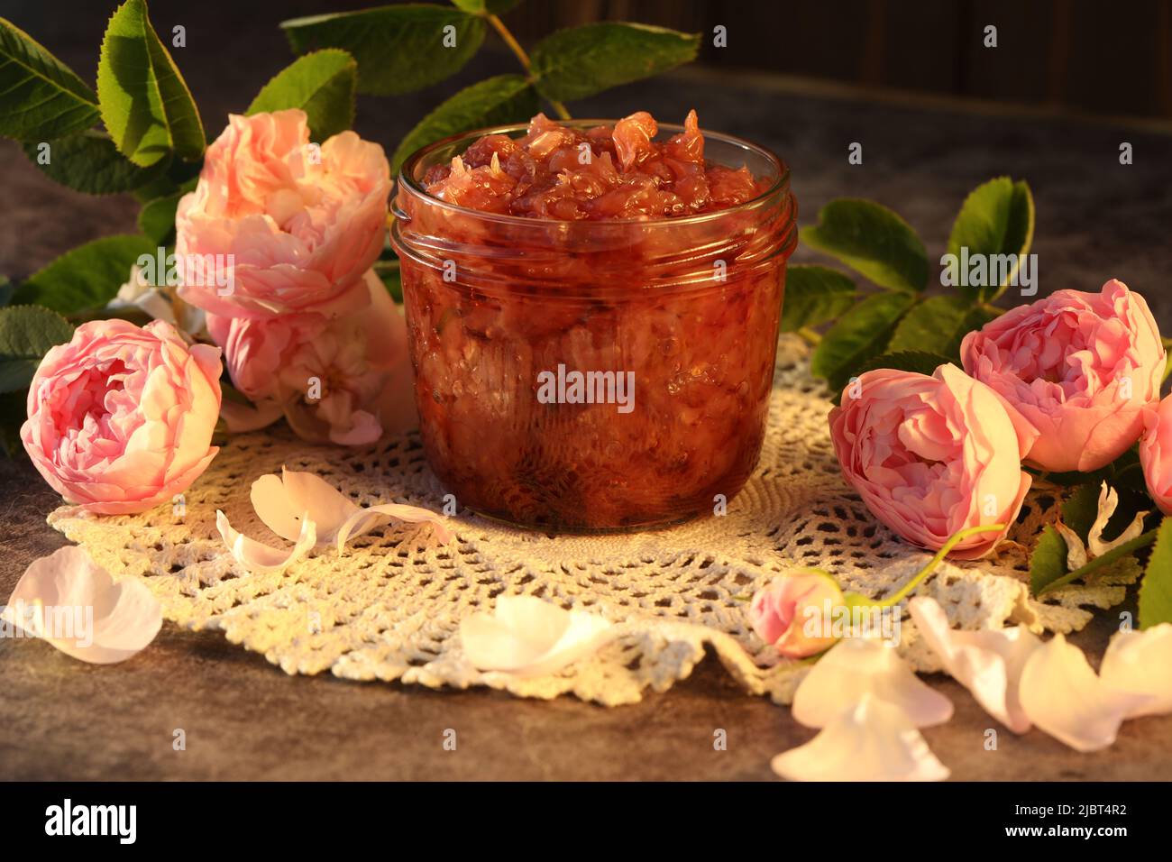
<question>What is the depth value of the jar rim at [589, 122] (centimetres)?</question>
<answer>51.4</answer>
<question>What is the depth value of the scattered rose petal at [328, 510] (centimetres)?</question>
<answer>48.3</answer>
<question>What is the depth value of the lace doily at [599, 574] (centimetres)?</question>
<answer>46.5</answer>
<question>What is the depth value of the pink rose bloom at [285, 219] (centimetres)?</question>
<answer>50.0</answer>
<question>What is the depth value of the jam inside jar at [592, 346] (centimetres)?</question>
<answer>45.9</answer>
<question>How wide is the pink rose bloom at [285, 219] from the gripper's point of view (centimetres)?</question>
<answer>4.8</answer>
